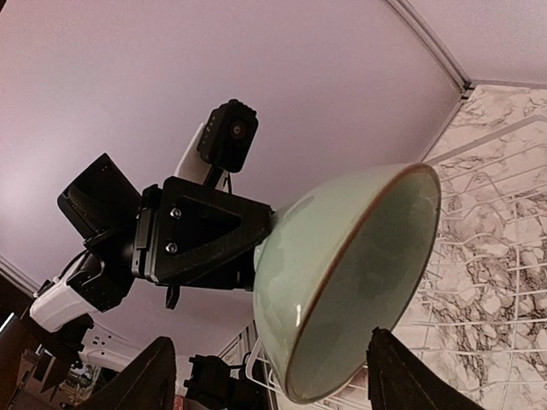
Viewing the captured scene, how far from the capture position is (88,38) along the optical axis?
419mm

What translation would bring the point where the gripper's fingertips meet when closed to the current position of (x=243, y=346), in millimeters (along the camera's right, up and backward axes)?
(-57, -292, -555)

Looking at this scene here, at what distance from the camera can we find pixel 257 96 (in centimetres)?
50.3

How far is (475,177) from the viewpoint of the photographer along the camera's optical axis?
1.223 feet

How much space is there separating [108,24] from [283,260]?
1.807 ft

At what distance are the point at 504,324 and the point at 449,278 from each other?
10.8 cm

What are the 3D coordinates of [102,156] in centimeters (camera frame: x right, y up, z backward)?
(-14.2, 4.0, -22.5)

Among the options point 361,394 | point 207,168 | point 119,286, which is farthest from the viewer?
point 361,394

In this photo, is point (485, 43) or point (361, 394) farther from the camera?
point (485, 43)

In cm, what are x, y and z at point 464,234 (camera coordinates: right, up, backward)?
(27.4, -4.4, -34.4)

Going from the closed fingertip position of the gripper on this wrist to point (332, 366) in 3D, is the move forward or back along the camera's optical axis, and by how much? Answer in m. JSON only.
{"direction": "forward", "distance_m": 0.030}

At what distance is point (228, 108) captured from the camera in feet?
0.711

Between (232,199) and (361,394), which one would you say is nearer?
(232,199)

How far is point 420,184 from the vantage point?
0.365 feet

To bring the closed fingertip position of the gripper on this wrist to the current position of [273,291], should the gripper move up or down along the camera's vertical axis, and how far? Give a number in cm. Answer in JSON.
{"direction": "up", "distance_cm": 2.0}

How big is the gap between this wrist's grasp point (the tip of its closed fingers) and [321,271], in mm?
37

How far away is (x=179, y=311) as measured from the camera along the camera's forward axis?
2.165 feet

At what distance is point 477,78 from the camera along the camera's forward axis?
478 millimetres

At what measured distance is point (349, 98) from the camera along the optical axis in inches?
20.68

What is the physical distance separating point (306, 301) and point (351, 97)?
0.522m

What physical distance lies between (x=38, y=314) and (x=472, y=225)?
2.107ft

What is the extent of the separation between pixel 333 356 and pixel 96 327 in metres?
0.451

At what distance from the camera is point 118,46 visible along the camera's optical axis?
43.5cm

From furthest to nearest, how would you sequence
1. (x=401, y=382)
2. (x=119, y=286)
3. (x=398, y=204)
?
(x=119, y=286) → (x=398, y=204) → (x=401, y=382)

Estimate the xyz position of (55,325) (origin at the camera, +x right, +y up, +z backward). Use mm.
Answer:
(-319, -186, -339)

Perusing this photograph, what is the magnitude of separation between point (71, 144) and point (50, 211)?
6.40 inches

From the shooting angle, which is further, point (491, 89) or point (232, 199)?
point (491, 89)
